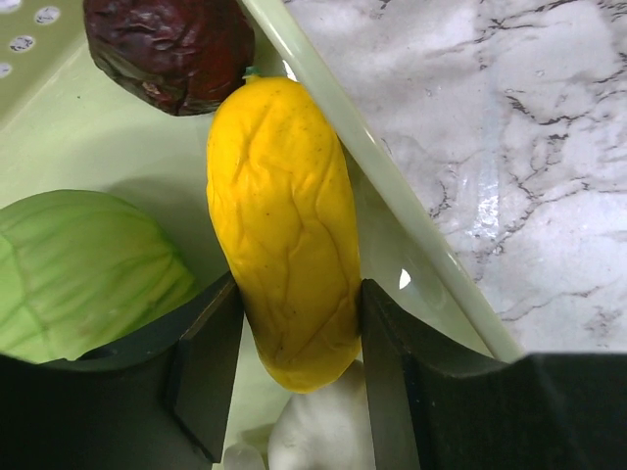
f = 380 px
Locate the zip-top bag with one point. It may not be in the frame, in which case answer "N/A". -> N/A
Give the pixel coordinates of a wrinkled yellow fruit. It may not be in the frame, in which case answer "N/A". -> (278, 186)
Locate a green cabbage with one point. It may not be in the frame, in which case answer "N/A". -> (78, 268)
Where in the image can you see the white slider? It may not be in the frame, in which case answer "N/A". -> N/A
I need to know: is the spot at (526, 165) nearer the camera than the spot at (489, 365) is? -> no
Which one is less deep in the scene, the dark purple fruit @ (171, 49) or the spot at (551, 39)? It may not be in the frame, in which case answer "N/A". -> the dark purple fruit @ (171, 49)
